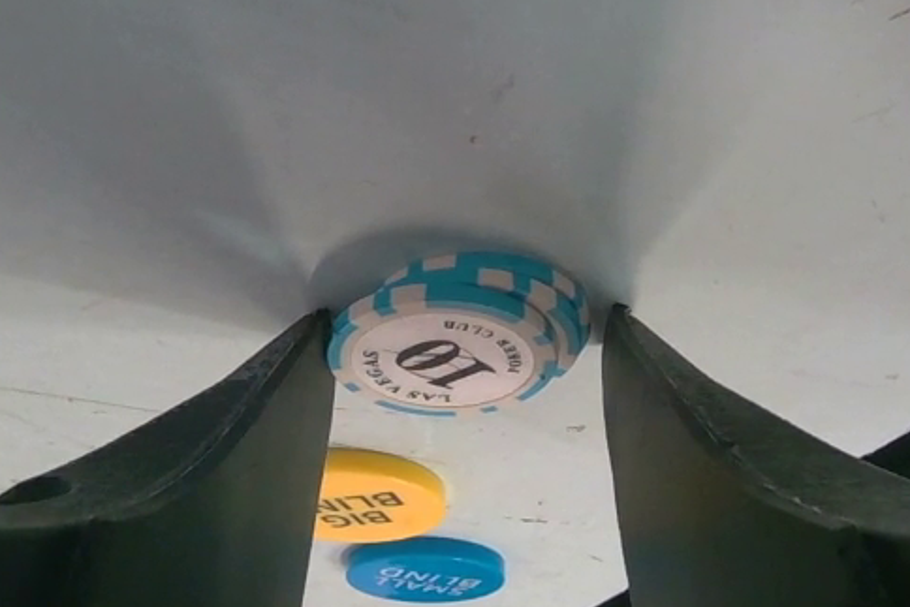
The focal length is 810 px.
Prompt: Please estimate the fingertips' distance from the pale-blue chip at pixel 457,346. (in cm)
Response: 1.3cm

